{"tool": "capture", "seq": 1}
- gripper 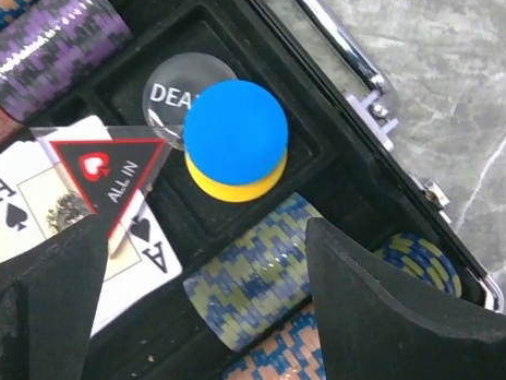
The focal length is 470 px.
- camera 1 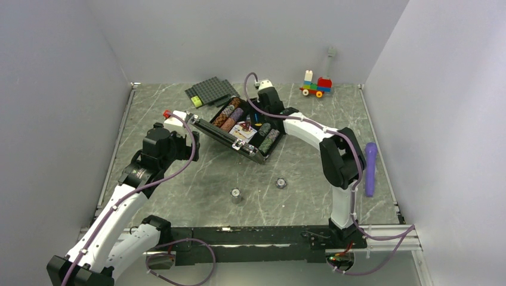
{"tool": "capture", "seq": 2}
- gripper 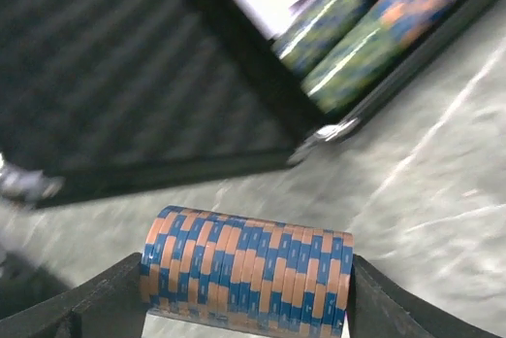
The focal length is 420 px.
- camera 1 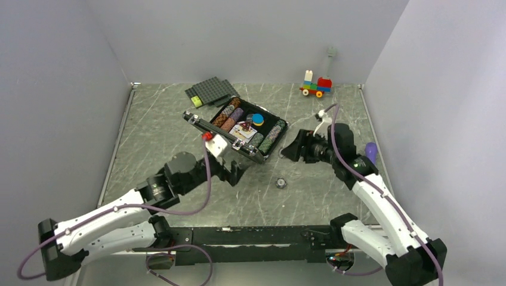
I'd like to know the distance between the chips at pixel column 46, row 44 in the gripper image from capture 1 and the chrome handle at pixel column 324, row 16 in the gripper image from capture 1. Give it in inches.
Approximately 5 inches.
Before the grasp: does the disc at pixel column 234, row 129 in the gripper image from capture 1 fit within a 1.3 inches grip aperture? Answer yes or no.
No
